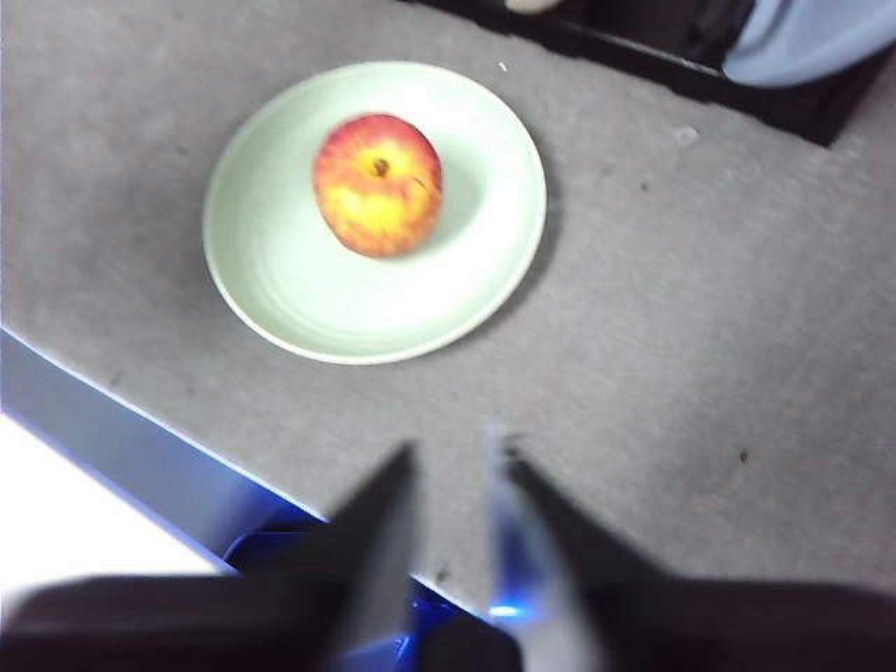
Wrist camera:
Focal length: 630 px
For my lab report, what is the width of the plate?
Around 19.9 centimeters.
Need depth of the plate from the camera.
Around 37.3 centimeters.
